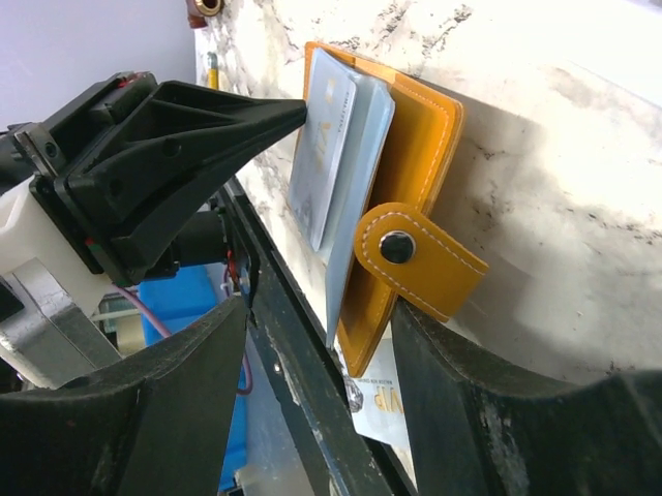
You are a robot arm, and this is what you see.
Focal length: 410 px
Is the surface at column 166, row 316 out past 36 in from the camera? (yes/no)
no
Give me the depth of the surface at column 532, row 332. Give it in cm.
about 12.3 cm
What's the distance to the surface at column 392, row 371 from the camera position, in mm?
about 199 mm
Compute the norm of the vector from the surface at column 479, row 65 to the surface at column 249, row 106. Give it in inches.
about 5.3 in
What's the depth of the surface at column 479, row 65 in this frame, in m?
about 0.127 m
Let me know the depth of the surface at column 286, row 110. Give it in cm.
about 21.7 cm
